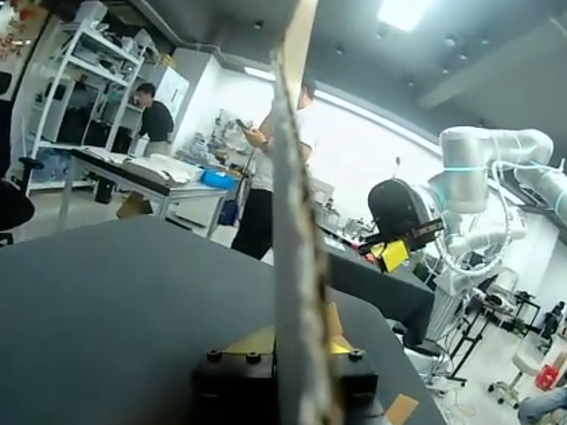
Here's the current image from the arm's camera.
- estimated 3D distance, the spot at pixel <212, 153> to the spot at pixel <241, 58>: 1.731 m
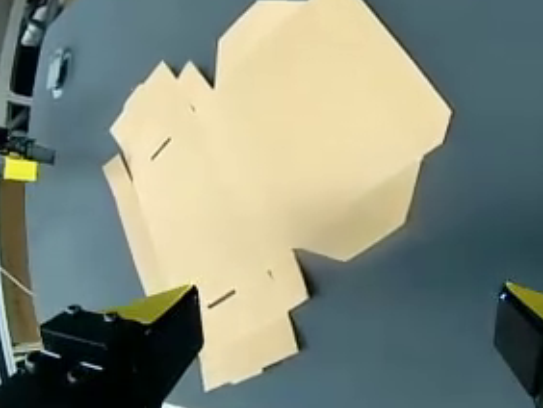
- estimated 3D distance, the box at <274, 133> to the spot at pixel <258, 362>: 0.225 m
